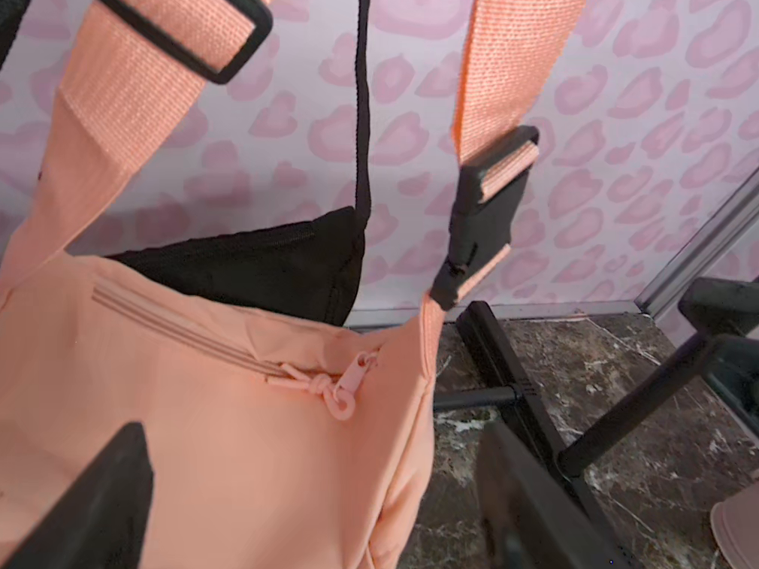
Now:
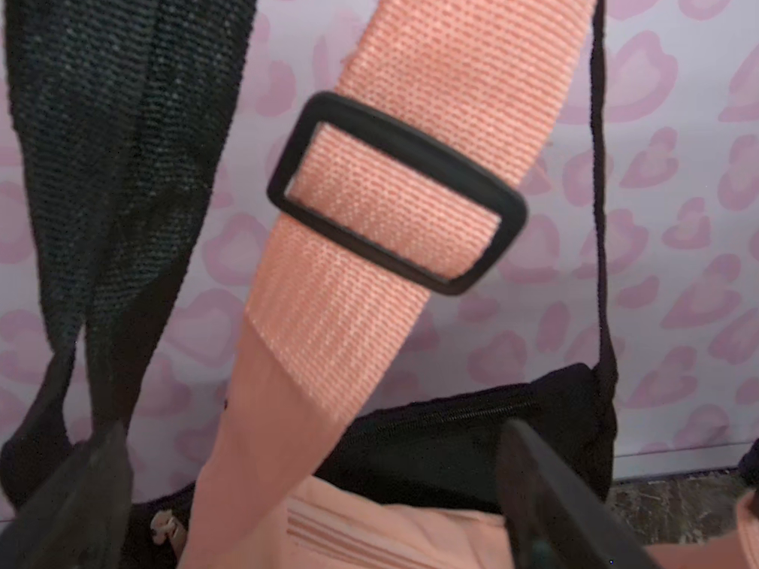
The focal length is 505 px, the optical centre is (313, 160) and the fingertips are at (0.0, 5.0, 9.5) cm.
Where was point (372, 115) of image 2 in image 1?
out of view
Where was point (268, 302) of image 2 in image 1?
[79, 80]
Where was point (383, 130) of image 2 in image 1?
out of view
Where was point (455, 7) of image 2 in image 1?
out of view
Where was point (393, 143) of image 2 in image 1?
out of view
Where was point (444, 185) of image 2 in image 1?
out of view
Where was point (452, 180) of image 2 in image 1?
out of view
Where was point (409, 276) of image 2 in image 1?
[191, 66]
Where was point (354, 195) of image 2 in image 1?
out of view
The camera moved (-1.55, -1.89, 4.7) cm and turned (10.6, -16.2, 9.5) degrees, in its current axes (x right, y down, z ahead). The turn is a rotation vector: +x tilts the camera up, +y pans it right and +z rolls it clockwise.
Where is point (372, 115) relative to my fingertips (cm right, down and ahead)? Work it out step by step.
Match in image 1: out of view, so can't triangulate
Depth ≈ 9.1 cm
Right of the camera = (x - centre x) · depth / focal length = (372 - 313) · 9.1 / 505 = 1.1 cm
Down from the camera = (y - centre y) · depth / focal length = (115 - 160) · 9.1 / 505 = -0.8 cm
From the fingertips = (right, down, depth) - fingertips = (1.1, -0.8, 9.1) - (0.0, 5.0, 9.5) = (1.1, -5.8, -0.4) cm
If I closed now, would that point be between the fingertips? no
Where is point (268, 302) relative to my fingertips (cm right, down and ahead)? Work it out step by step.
Match in image 1: (79, 80)
Lens distortion: small, but non-square pixels can throw off triangulation
Depth ≈ 12.1 cm
Right of the camera ≈ -1.1 cm
Down from the camera ≈ 3.2 cm
From the fingertips = (right, down, depth) - fingertips = (-1.1, 3.2, 12.1) - (0.0, 5.0, 9.5) = (-1.1, -1.8, 2.6) cm
If I closed now, would that point be between the fingertips? no
